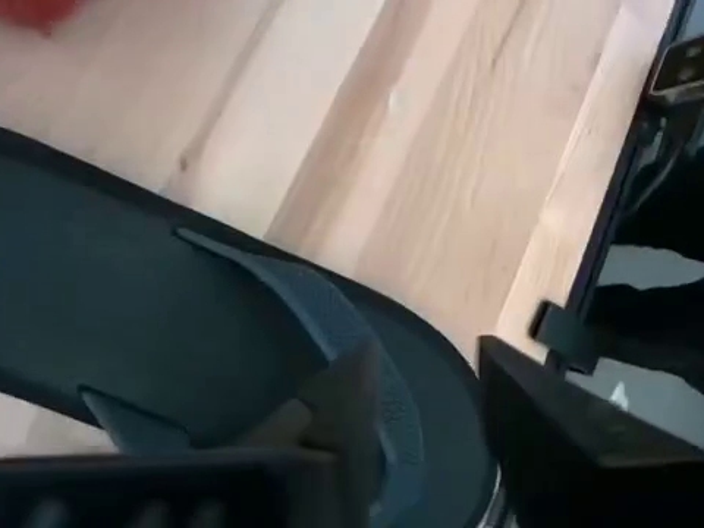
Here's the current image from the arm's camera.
* **lens-to-thin dark-grey rubber thong flip-flop at 132,316 distance:** 0.20 m
* **the light wooden tabletop at 411,178 depth value:** 0.27 m
* **pixel 69,251 depth from viewpoint:** 0.19 m
* **the thin dark-grey rubber thong flip-flop at 132,316 to the light wooden tabletop at 411,178 dist:** 0.16 m
